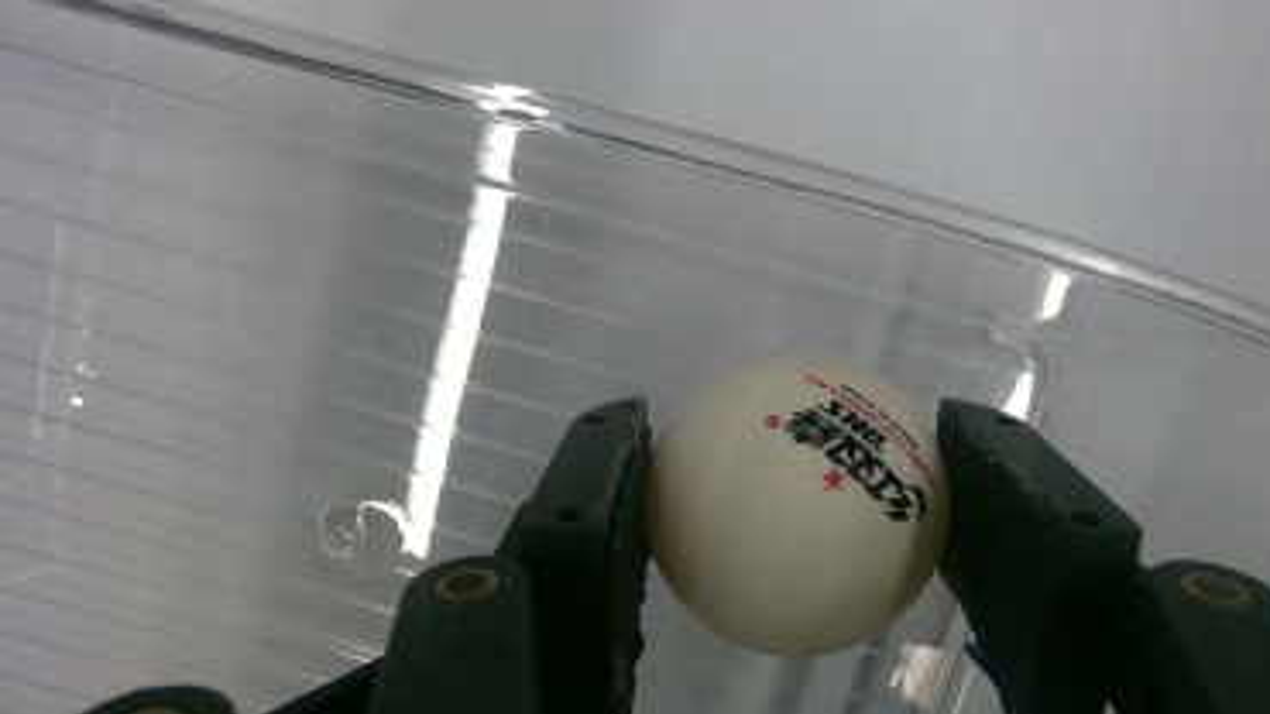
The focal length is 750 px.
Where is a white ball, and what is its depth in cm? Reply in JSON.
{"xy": [794, 475], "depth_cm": 7.2}
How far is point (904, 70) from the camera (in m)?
0.143
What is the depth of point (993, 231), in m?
0.148
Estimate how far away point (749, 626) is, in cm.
7.7
